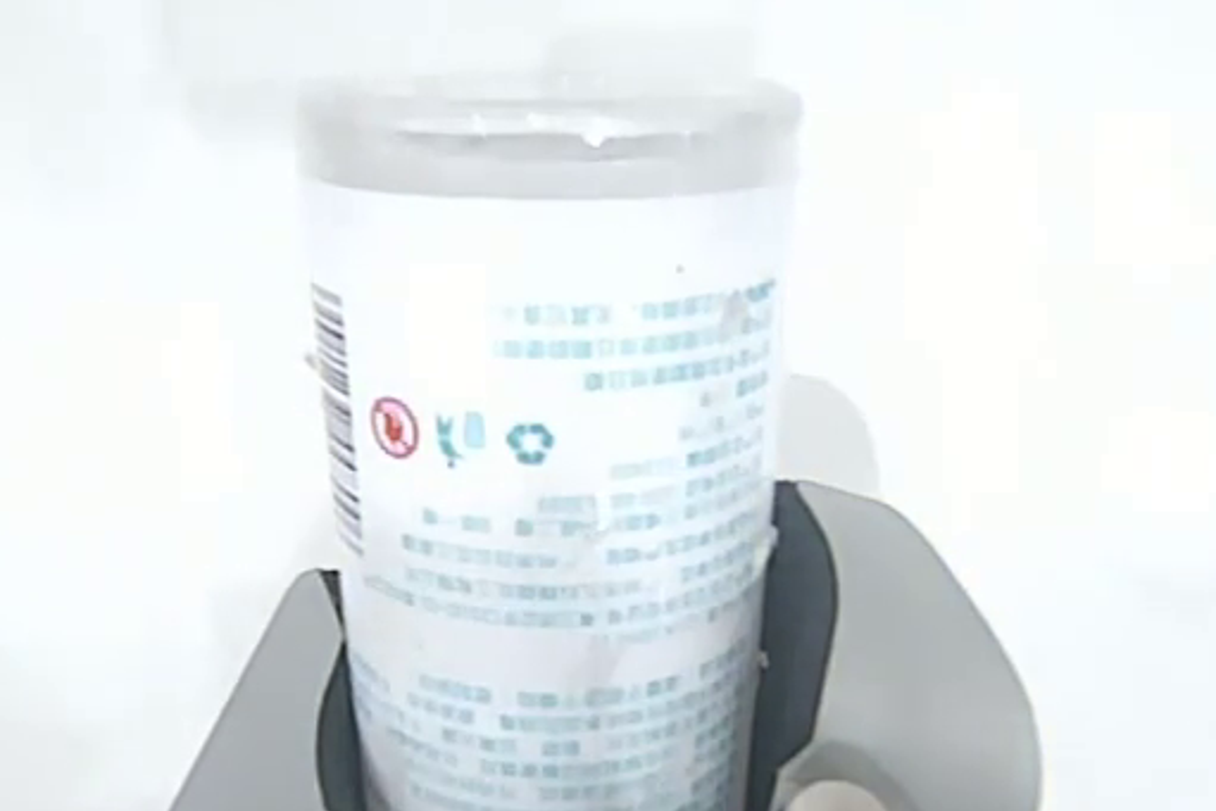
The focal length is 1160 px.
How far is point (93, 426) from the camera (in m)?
0.146
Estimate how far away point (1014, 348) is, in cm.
13.1
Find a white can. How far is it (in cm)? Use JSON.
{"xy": [548, 281], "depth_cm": 8.0}
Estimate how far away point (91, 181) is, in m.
0.136
